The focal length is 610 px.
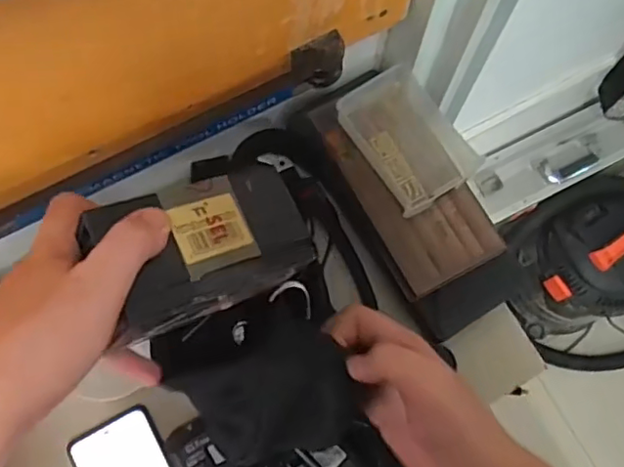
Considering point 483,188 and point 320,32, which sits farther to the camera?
point 483,188

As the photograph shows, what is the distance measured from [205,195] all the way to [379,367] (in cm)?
15.8

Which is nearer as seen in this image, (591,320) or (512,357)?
(512,357)

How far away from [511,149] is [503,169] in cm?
4.1

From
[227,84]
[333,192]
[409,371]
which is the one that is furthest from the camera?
[333,192]

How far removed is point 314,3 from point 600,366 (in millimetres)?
1304

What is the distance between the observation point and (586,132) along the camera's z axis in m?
1.245

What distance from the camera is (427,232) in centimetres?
56.1

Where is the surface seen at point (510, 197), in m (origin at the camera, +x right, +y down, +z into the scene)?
(0.401, -0.072, 1.231)

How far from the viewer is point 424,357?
39.9cm

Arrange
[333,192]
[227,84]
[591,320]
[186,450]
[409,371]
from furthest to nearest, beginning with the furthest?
[591,320]
[333,192]
[186,450]
[227,84]
[409,371]

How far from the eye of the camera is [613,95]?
1086 millimetres

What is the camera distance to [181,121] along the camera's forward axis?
1.543 ft

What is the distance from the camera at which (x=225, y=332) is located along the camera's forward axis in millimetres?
577

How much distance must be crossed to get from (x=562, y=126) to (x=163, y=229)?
1.089 meters

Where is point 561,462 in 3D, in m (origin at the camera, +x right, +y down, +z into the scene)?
(0.613, 0.562, 1.490)

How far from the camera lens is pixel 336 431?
0.427 metres

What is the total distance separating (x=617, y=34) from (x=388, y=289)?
0.668m

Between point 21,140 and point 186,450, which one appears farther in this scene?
point 186,450

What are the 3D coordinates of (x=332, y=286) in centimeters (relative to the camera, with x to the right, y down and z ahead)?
(2.0, 5.4, 61.9)

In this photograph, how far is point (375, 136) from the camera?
57.8 centimetres

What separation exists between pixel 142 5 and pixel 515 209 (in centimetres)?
103.0

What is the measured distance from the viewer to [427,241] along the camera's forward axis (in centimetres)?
55.9
